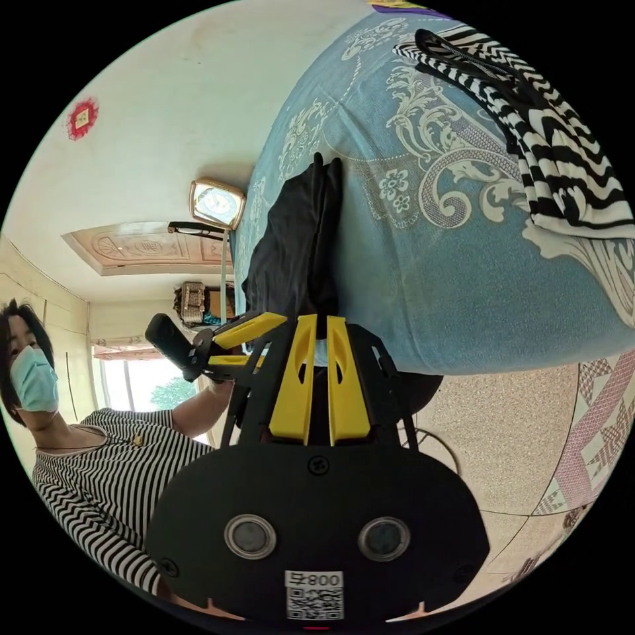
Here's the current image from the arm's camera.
[request] What is the direct line distance between pixel (218, 238) and pixel (454, 182) (cm)?
[reply] Best guess: 192.7 cm.
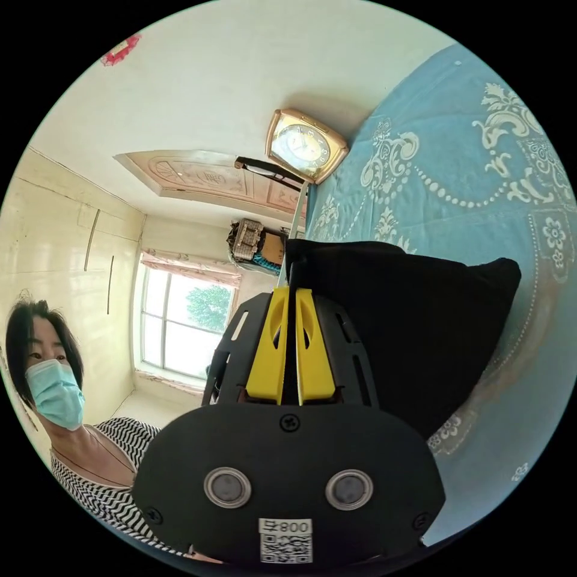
[request] What is the direct line distance between pixel (214, 332) and pixel (389, 203) (cm)?
[reply] Best guess: 385.9 cm.
